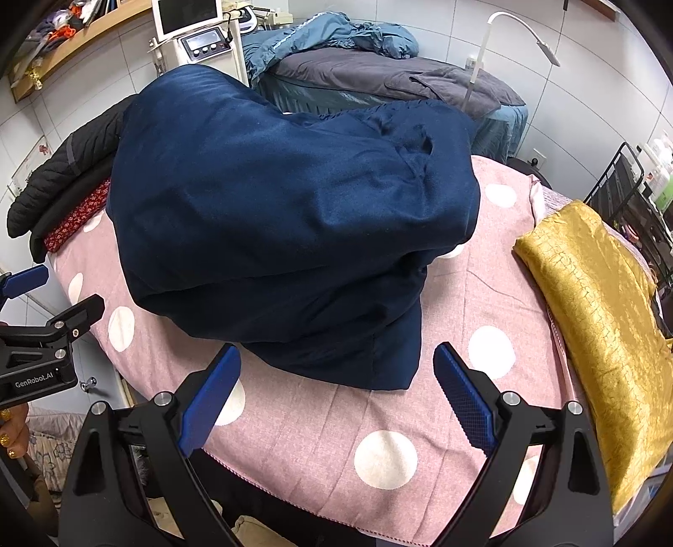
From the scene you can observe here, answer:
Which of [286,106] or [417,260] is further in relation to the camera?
[286,106]

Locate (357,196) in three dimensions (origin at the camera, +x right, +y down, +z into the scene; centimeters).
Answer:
(0.9, -3.6, 11.6)

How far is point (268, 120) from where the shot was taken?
12.5 centimetres

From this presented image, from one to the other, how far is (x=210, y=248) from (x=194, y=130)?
80 millimetres

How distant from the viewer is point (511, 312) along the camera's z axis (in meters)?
0.306

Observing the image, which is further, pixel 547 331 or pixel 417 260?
pixel 547 331

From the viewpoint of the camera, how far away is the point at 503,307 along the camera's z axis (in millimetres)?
311

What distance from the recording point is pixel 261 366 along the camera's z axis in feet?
0.922

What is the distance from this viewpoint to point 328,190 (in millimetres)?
116

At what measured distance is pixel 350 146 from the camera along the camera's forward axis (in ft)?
0.408

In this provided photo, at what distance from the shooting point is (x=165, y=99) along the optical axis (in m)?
0.153

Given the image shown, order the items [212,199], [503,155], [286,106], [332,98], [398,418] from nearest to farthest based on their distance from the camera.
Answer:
[212,199] → [398,418] → [503,155] → [332,98] → [286,106]

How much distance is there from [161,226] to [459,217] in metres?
0.171

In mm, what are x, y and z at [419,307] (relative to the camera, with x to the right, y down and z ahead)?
(89, 37, 271)

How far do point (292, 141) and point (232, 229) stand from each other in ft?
0.179

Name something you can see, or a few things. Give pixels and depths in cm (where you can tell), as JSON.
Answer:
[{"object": "wire rack", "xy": [631, 194]}, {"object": "cover", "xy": [337, 429], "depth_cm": 24.6}, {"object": "folded golden cloth", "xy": [597, 328]}]

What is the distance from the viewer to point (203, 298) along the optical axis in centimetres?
18.7

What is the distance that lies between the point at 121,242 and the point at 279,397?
22.9cm
